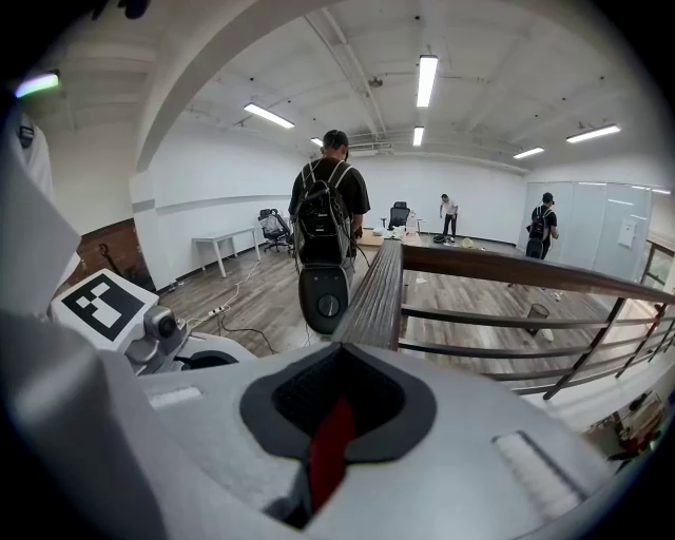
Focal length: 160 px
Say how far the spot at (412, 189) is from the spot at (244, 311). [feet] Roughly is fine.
18 feet
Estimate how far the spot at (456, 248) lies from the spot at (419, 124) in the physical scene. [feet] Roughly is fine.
16 feet
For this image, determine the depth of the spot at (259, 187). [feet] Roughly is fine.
12 feet
